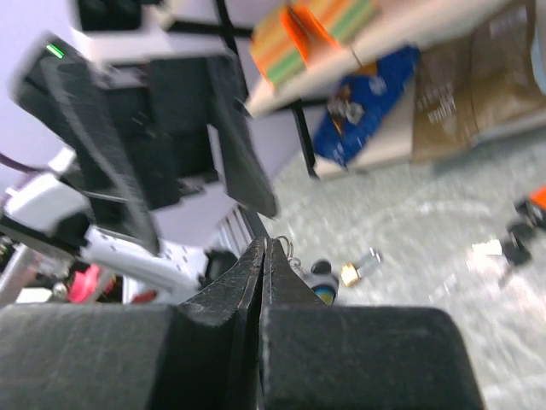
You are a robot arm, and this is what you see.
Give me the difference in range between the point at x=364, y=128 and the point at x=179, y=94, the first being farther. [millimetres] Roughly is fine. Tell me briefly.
Close to 412 mm.
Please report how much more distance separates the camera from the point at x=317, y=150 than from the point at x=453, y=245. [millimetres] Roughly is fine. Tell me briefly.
by 264 mm
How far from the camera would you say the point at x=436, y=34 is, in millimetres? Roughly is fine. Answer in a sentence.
The camera is 652 mm from the point at x=436, y=34.
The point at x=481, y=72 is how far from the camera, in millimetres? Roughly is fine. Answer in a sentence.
I'd say 486 mm.
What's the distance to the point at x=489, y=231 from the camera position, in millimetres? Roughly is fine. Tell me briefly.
Roughly 444 mm from the viewpoint.
